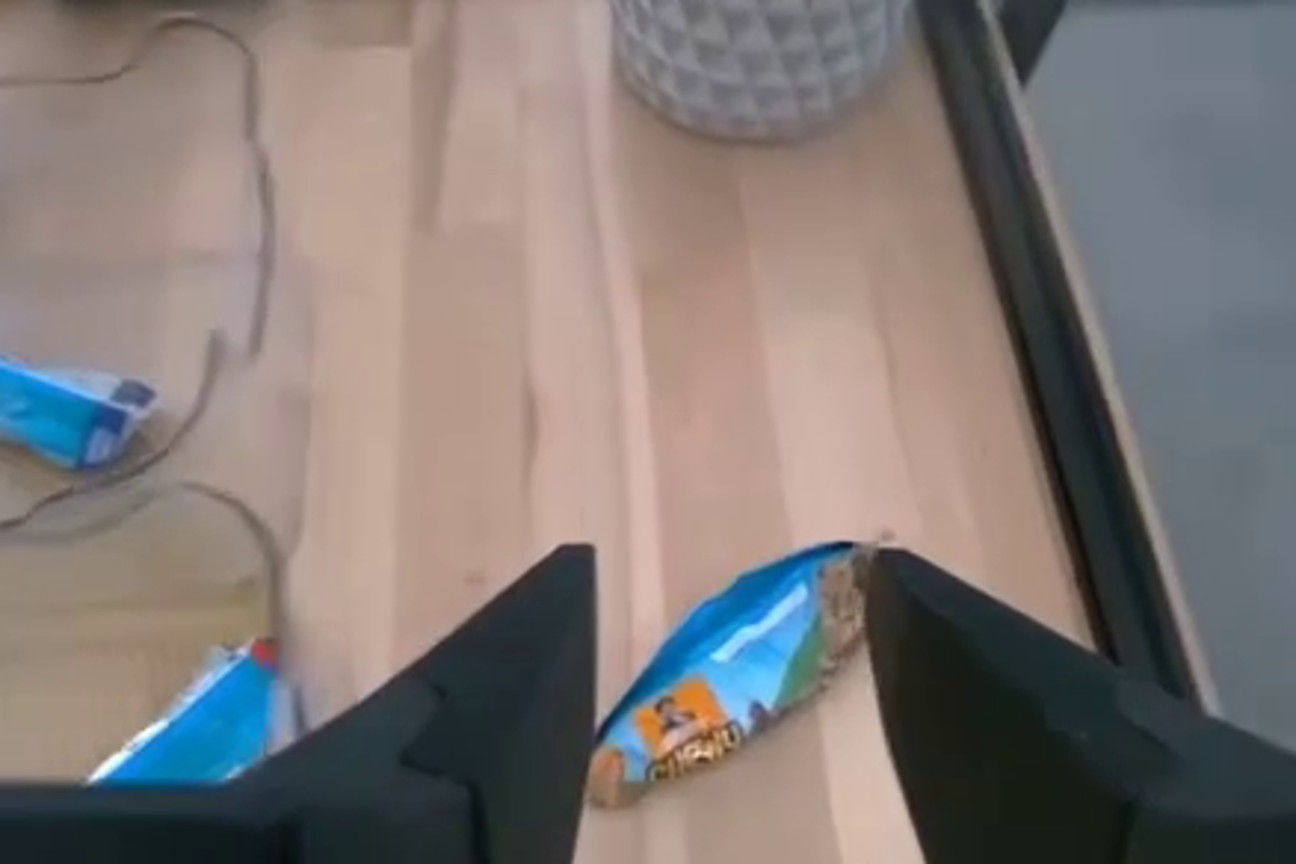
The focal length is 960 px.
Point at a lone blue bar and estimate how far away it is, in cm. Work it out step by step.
Location: (732, 679)
Endpoints: (690, 612), (766, 726)
Apparent size = √((766 − 690)² + (726 − 612)²) = 137 px
Actual size ≈ 4.4 cm
Depth = focal length × actual size / apparent size = 960 × 4.4 / 137 = 30.8 cm
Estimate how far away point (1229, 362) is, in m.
1.454
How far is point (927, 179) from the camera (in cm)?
42.4
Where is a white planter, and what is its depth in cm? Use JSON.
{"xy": [761, 16], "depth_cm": 36.0}
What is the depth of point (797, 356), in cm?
38.2
